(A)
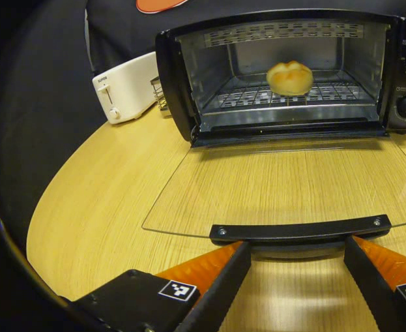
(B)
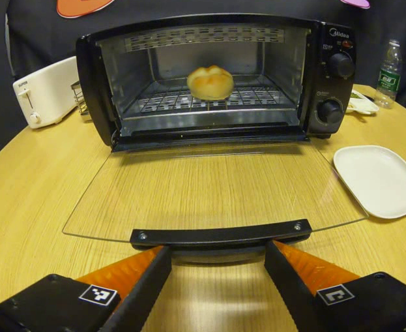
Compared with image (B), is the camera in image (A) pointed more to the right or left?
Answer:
left
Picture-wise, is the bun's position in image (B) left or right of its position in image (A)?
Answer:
left
